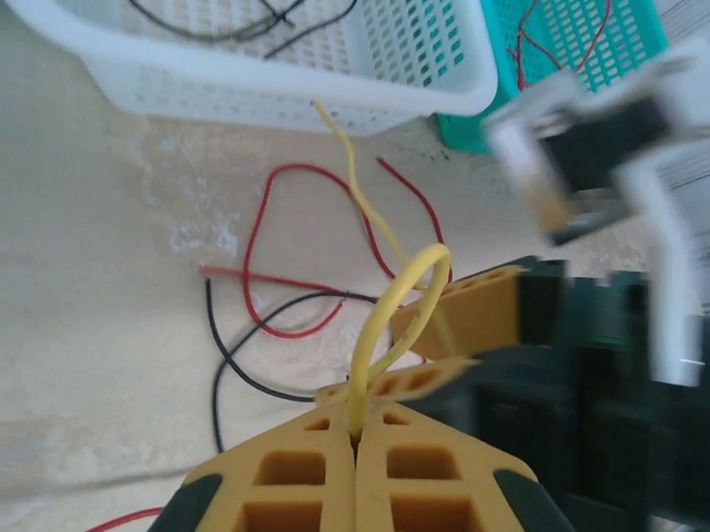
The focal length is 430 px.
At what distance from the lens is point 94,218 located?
0.25 m

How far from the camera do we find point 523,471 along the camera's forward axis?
6.3 centimetres

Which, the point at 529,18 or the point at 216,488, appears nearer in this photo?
the point at 216,488

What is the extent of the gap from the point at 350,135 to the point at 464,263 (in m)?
0.14

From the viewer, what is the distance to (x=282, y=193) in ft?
1.01

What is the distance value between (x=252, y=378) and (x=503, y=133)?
0.21m

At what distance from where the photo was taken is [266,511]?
5.9 centimetres

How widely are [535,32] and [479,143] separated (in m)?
0.24

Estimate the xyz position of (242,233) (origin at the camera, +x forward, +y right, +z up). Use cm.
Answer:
(28.7, -7.2, 2.0)

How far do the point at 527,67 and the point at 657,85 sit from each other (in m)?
0.46

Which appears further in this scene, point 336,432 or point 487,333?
point 487,333

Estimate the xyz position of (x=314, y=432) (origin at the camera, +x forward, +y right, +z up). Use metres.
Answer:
(0.076, -0.006, -0.030)

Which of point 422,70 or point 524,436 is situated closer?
point 524,436

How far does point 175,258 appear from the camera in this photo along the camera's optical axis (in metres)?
0.26

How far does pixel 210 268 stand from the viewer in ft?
0.89

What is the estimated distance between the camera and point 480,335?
0.18 m

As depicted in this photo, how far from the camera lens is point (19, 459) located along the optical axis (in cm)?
20.6
